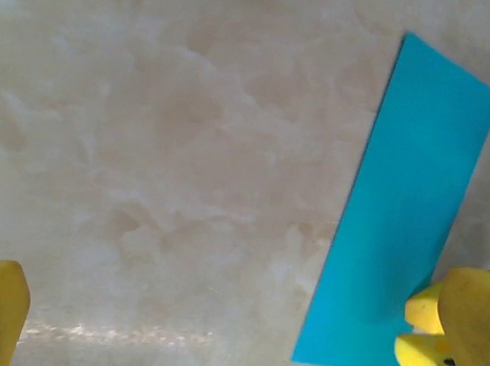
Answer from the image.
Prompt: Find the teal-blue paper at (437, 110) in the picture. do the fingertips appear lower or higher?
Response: lower

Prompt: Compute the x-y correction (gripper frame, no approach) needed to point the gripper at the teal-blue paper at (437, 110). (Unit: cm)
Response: 13 cm to the right; 3 cm down

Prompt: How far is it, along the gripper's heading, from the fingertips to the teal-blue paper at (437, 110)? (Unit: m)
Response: 0.17 m

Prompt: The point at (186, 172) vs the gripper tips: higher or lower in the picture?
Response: higher

